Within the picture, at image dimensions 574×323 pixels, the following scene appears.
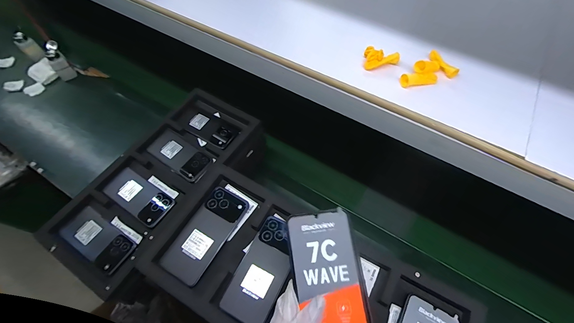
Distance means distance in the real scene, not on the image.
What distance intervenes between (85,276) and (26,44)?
38.20 inches

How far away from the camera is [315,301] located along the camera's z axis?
0.30m

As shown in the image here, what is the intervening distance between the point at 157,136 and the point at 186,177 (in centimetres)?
14.7

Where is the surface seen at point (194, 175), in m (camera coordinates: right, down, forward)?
(-0.214, 0.033, 0.632)

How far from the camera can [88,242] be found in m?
0.56

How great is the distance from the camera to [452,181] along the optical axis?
2.623 feet

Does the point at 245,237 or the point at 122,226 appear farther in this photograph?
the point at 122,226

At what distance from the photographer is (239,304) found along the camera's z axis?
0.41m

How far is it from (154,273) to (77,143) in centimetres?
69.5

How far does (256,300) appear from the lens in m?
0.42

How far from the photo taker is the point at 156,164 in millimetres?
647

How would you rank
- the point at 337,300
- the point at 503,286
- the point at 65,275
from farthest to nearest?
the point at 65,275
the point at 503,286
the point at 337,300

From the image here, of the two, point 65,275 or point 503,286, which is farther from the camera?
point 65,275

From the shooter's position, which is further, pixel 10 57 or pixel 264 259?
pixel 10 57

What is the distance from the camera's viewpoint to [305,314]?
30.0cm

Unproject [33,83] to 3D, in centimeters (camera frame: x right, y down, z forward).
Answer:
(-90.1, -27.9, 97.8)

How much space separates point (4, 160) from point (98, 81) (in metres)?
0.46

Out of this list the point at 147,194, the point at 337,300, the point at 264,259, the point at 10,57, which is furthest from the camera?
the point at 10,57

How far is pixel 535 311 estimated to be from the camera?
0.65 meters

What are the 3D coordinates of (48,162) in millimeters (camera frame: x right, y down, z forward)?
(-753, 3, 867)

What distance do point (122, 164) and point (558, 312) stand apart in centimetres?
106.3

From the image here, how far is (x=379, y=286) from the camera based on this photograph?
0.43m

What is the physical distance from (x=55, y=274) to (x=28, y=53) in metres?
0.86
